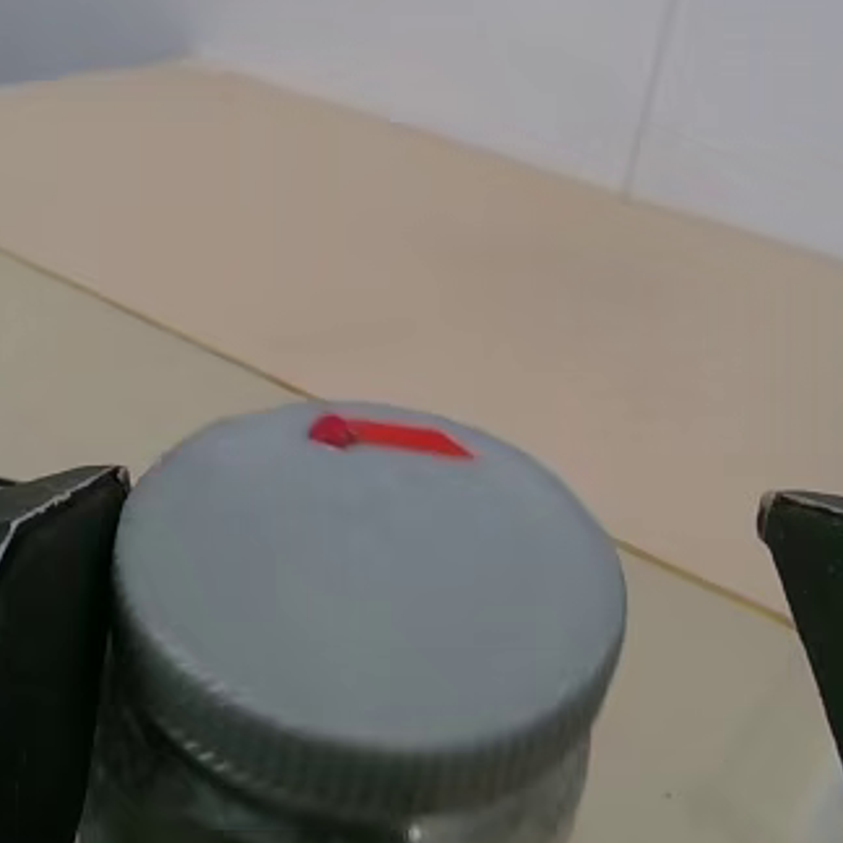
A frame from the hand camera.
Depth of the grey lid at pixel (368, 573) from the viewer (m)? Just the number.
0.085

I'm curious how wide the grey lid at pixel (368, 573) is. (in m) Just the number.
0.042

